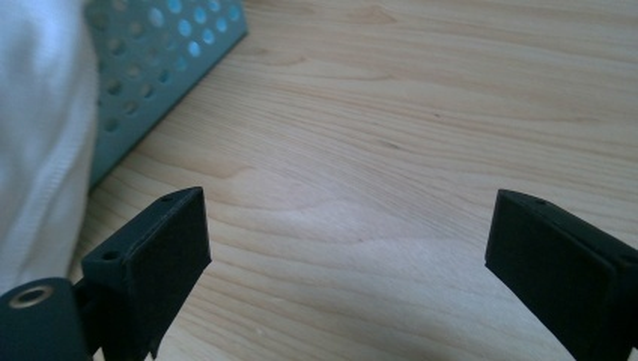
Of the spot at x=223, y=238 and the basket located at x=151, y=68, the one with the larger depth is the basket located at x=151, y=68.
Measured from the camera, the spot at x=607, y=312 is 0.06 m away.
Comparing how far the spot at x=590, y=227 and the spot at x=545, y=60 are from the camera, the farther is the spot at x=545, y=60.
